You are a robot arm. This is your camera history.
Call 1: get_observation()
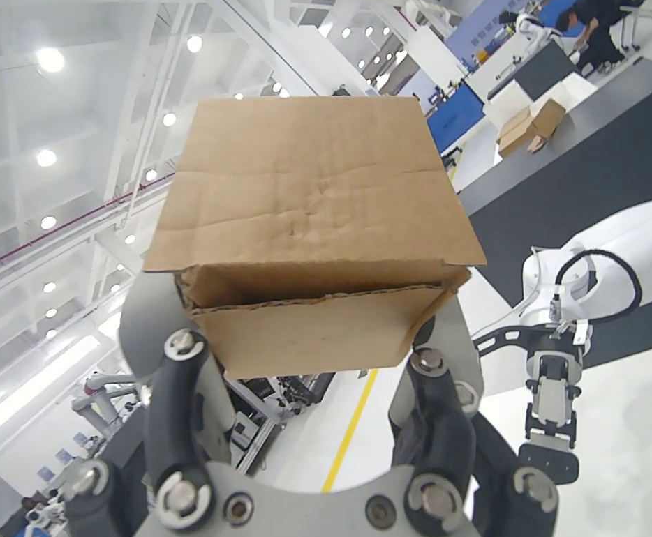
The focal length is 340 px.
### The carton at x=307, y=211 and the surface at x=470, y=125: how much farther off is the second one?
690.8 cm.

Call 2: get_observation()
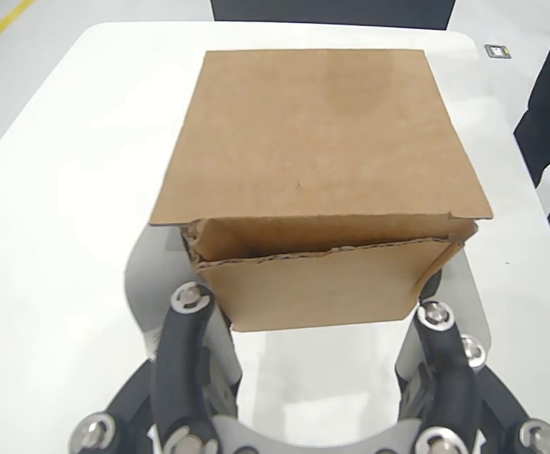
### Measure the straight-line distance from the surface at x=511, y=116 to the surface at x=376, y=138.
166.8 cm.

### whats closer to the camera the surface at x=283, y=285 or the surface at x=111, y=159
The surface at x=283, y=285.

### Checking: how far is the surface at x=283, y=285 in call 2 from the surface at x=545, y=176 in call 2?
149.5 cm.

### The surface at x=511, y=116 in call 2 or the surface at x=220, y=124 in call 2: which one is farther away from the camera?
The surface at x=511, y=116 in call 2.

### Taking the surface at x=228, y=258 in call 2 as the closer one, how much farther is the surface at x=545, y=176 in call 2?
106.2 cm.

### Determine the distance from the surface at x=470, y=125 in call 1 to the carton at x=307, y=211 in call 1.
808.4 cm.

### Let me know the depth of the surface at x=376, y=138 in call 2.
9.6 cm.

